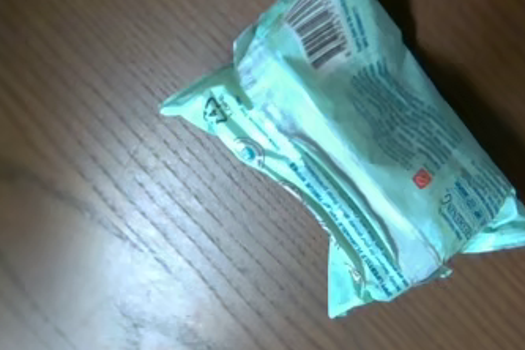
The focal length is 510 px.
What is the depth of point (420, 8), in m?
0.17
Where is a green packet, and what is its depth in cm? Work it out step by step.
Pixel: (327, 111)
Edge pixels: (250, 26), (427, 279)
Apparent size = sqrt((427 - 250)**2 + (279 - 26)**2) = 309 px
Actual size ~ 10.2 cm
Depth = focal length * actual size / apparent size = 510 * 10.2 / 309 = 16.8 cm
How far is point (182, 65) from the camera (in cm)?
20.3
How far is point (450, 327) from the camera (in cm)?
21.1
